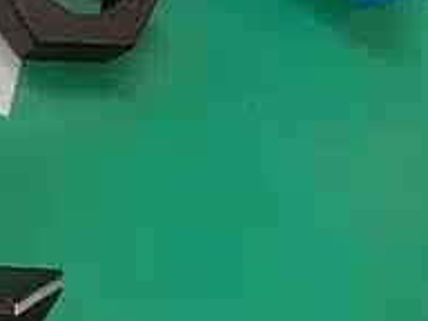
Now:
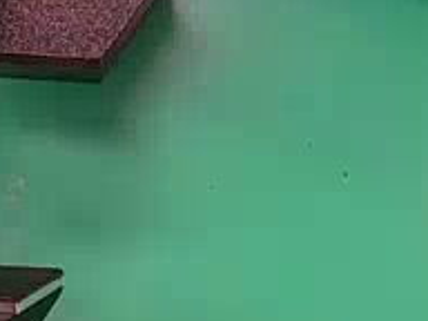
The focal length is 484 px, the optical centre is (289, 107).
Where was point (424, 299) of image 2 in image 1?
[300, 181]
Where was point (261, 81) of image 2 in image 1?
[195, 55]
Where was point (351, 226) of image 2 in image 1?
[254, 139]
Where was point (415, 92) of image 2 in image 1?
[285, 58]
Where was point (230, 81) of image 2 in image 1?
[177, 56]
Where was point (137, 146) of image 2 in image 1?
[128, 96]
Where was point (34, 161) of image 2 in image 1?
[72, 108]
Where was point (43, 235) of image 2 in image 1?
[81, 150]
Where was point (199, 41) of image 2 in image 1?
[157, 32]
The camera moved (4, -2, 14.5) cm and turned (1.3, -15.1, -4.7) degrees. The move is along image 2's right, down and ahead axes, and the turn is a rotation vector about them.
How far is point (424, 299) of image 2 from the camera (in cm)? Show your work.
Same point in image 1: (300, 181)
Lens distortion: small
Without the rotation = (300, 181) rotated by (-1.3, 15.1, 4.7) degrees = (425, 202)
Parallax in y = 202 - 299 = -97 px
Pixels from centre = 202 - 107 = 95 px
Depth = (focal length * move down - pixels from centre * move ahead) / parallax = (484 * (-2) - 95 * 14.5) / (-97) = (-968 - 1377.5) / (-97) = -2345.5 / (-97) = 24.2 cm
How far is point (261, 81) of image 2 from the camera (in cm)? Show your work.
Same point in image 1: (195, 55)
Lens distortion: small
Without the rotation = (195, 55) rotated by (-1.3, 15.1, 4.7) degrees = (328, 65)
Parallax in x = 328 - 261 = 67 px
Pixels from centre = 328 - 289 = 39 px
Depth = (focal length * move right - pixels from centre * move ahead) / parallax = (484 * 4 - 39 * 14.5) / 67 = (1936 - 565.5) / 67 = 1370.5 / 67 = 20.5 cm
